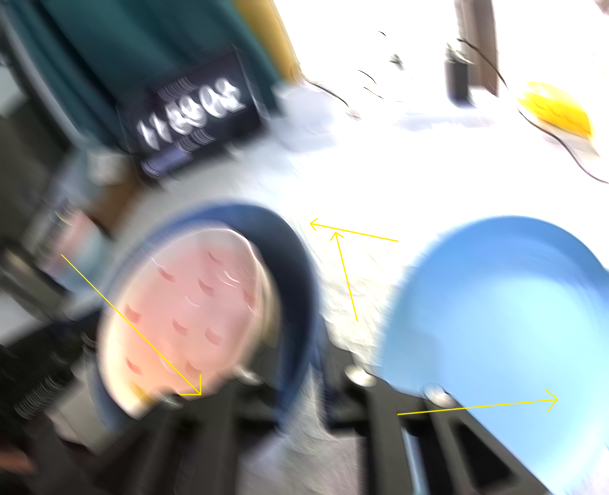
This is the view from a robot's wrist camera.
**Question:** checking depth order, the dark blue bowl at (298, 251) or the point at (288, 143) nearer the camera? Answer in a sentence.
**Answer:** Depth-wise, of the dark blue bowl at (298, 251) and the point at (288, 143), the nearer is the dark blue bowl at (298, 251).

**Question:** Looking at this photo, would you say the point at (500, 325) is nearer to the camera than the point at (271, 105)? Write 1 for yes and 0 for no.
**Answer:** 1

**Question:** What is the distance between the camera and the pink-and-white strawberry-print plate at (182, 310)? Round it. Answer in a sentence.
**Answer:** In this image, the depth of the pink-and-white strawberry-print plate at (182, 310) is roughly 6 inches.

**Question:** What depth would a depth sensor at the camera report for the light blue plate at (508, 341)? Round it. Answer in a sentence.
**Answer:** Looking through the camera, the light blue plate at (508, 341) is about 5 inches away.

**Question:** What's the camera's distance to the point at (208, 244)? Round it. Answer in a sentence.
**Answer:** The camera sees the point at (208, 244) at a depth of 6 inches.

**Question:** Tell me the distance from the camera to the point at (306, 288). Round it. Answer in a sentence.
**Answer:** The depth of the point at (306, 288) is 5 inches.

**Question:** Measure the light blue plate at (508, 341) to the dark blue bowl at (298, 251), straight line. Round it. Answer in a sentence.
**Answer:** The distance separating the light blue plate at (508, 341) and the dark blue bowl at (298, 251) is roughly 6 inches.

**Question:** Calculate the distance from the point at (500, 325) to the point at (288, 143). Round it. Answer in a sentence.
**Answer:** distance from the point at (500, 325) to the point at (288, 143) is roughly 13 inches

